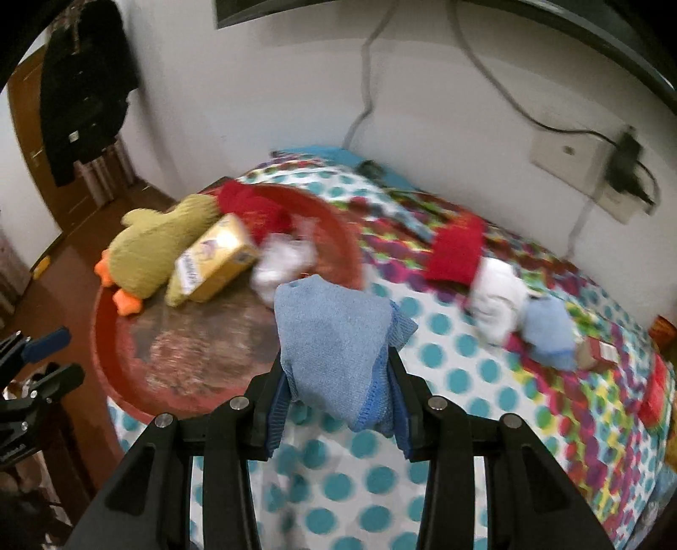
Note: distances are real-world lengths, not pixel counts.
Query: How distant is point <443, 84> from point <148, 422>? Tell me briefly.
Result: Best guess: 48.0cm.
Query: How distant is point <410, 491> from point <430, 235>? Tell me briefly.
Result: Best guess: 27.7cm.
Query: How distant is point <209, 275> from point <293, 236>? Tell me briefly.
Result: Best guess: 12.2cm.
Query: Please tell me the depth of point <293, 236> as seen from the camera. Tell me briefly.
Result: Around 31.8cm.
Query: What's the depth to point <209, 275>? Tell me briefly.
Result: 23.2cm from the camera.
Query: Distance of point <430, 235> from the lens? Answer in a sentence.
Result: It's roughly 30.5cm from the lens.
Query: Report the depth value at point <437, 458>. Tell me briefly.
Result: Approximately 5.2cm.
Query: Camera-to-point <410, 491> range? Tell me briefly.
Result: Depth: 14.8cm.
